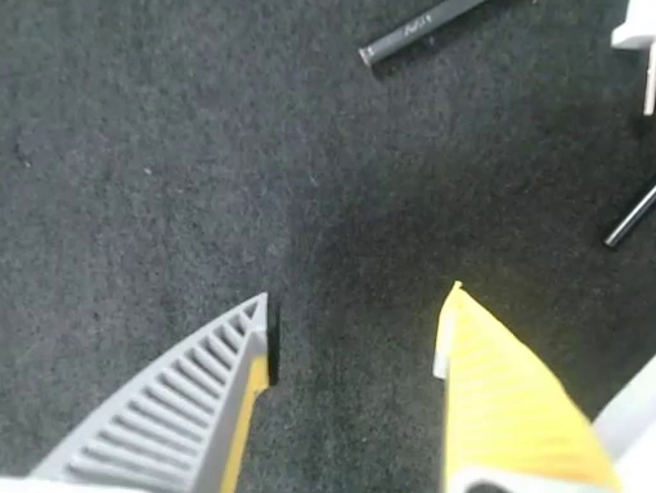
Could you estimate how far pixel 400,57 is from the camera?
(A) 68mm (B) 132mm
(B)

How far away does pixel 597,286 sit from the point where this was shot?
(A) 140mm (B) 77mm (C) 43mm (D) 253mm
(A)

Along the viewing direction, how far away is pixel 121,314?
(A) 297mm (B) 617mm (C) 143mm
(C)

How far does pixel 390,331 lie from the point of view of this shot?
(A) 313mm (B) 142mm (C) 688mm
(B)

